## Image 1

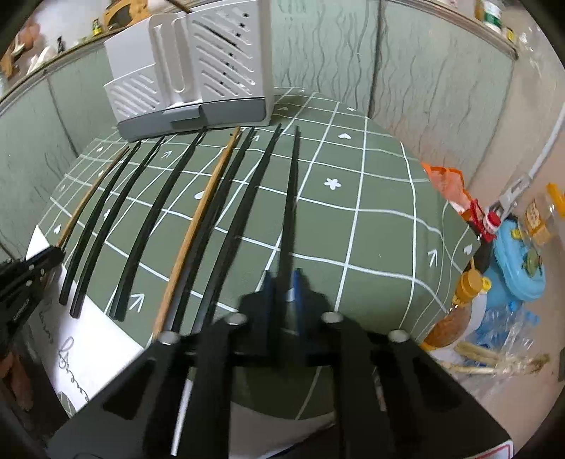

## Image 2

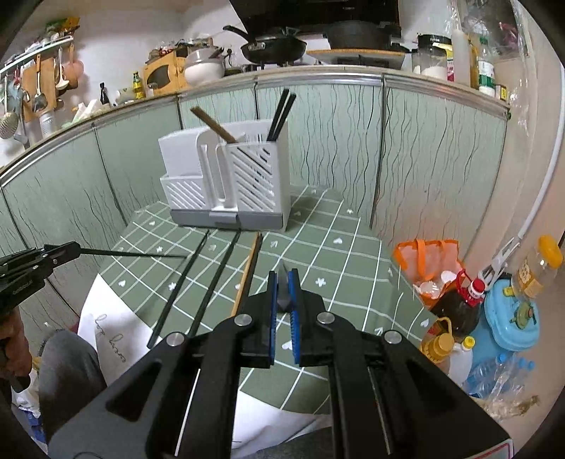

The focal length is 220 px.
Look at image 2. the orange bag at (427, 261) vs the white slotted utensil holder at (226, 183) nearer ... white slotted utensil holder
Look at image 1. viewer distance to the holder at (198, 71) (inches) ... 7.6
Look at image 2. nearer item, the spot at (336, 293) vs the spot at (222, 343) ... spot at (222, 343)
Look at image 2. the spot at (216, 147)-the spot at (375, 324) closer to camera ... spot at (375, 324)
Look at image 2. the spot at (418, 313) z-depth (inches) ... 10.0
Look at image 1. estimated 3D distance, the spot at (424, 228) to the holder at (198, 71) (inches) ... 11.1
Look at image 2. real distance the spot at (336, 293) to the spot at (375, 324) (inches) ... 2.7
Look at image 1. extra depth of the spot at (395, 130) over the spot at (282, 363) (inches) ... 17.9
